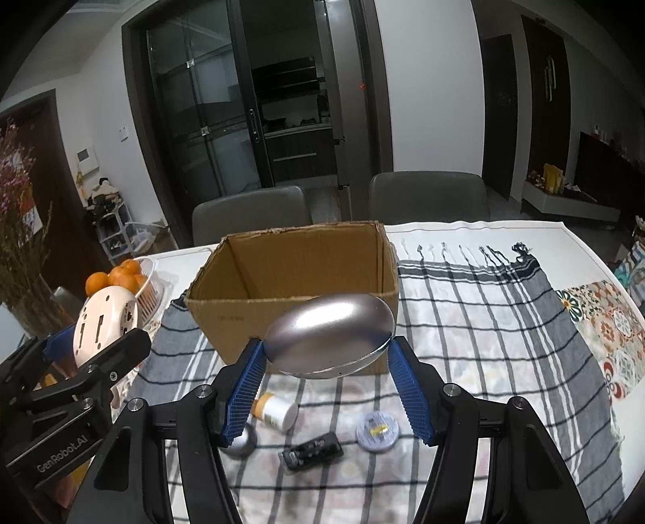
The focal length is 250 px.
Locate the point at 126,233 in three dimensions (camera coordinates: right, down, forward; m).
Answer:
(-1.443, -0.316, 1.349)

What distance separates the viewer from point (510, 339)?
304 mm

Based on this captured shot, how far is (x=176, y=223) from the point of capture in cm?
153.5

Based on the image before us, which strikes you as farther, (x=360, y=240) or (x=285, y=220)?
(x=285, y=220)

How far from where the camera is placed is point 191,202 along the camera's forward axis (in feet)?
5.070

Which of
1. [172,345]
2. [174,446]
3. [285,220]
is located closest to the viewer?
[174,446]

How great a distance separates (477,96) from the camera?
3.021 ft

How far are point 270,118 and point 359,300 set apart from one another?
372.0 cm

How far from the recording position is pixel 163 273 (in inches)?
23.58

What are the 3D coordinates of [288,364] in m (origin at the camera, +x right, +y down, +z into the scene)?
(-0.017, 0.038, 0.104)

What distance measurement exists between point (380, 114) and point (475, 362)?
4.114 feet

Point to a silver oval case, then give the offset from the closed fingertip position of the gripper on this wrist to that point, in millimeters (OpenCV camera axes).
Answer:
(329,335), offset (0, -13, -31)

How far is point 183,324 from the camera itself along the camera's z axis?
426 mm

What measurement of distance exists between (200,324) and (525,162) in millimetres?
3002

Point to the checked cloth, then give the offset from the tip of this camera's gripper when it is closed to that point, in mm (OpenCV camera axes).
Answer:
[504,331], offset (286, 49, 189)

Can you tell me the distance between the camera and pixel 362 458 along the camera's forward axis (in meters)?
0.225

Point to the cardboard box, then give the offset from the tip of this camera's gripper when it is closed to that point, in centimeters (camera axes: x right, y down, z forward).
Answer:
[298, 281], offset (-4.5, -3.0, 26.8)

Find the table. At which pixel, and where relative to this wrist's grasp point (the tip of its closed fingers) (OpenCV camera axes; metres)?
(464, 231), offset (0.348, -0.153, 0.424)

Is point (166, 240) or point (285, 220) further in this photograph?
point (166, 240)

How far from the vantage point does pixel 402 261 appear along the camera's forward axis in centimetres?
49.1

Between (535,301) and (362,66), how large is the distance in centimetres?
149.9
